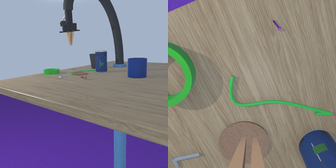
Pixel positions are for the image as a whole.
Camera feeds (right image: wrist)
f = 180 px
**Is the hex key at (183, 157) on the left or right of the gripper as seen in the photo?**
My answer: left.

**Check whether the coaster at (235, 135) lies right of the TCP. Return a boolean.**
False

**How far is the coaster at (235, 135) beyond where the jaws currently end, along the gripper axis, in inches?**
About 5.3 inches along the axis.

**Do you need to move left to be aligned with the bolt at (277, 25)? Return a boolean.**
False

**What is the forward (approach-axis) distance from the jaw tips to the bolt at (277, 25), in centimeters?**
Roughly 16.6 centimeters ahead of the tips.

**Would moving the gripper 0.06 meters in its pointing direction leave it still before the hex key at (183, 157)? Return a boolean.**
True

